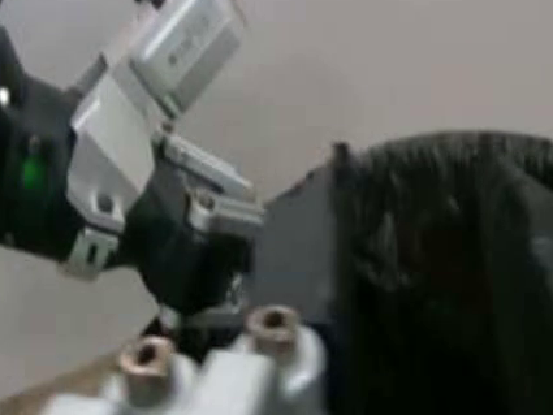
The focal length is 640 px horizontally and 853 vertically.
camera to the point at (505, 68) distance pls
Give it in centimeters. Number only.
71.5
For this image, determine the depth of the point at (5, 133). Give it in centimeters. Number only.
28.3
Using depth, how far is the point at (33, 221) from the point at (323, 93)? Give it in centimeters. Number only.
41.1
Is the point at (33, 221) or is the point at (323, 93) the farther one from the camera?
point at (323, 93)
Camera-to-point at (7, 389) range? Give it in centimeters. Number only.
69.3
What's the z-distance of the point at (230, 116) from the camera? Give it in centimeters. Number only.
63.8
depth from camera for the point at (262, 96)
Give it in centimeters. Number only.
64.0
